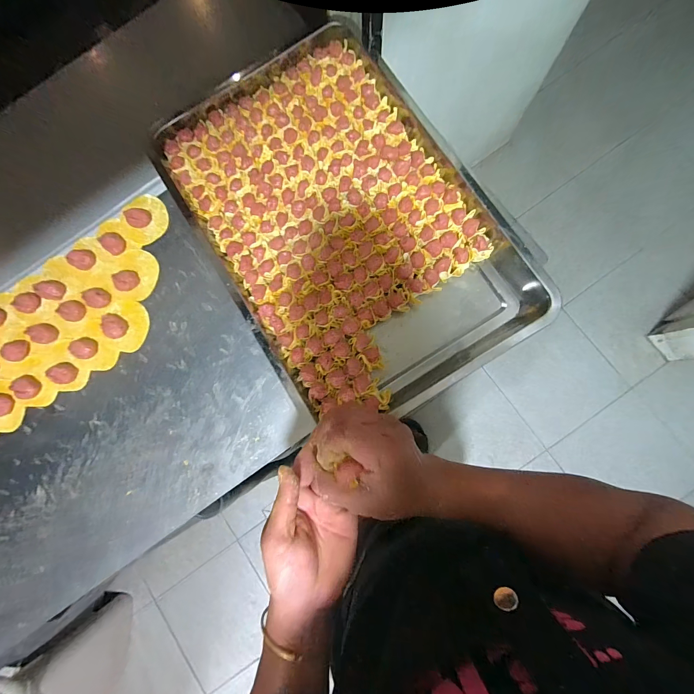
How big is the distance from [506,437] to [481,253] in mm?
971

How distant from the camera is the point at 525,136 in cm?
134.3

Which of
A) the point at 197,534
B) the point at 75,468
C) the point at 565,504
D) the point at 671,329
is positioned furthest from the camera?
the point at 197,534

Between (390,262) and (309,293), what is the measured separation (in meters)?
0.129

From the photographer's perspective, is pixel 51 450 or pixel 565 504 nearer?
pixel 565 504

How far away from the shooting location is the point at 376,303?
47.2 cm

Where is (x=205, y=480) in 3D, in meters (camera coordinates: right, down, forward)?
(-0.216, 0.204, 0.486)

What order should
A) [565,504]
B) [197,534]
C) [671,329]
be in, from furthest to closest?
[197,534] → [671,329] → [565,504]

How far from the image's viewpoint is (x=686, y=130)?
3.842ft

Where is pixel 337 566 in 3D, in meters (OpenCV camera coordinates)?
(-0.009, 0.209, 0.303)

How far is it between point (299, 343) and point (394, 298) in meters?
0.156

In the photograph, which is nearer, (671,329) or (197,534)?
(671,329)

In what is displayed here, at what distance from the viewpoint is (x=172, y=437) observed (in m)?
0.497

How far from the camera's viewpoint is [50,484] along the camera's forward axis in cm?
49.8

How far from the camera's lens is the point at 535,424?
121.9 cm

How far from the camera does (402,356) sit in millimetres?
487

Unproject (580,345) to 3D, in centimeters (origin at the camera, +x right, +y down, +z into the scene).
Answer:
(91.6, -0.6, 125.2)

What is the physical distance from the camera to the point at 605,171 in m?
1.263

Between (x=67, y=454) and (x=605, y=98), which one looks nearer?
(x=67, y=454)

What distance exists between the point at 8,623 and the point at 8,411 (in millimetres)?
327

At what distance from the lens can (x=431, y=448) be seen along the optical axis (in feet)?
4.062

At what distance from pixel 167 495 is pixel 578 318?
4.801ft

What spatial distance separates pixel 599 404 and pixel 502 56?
1.240 meters
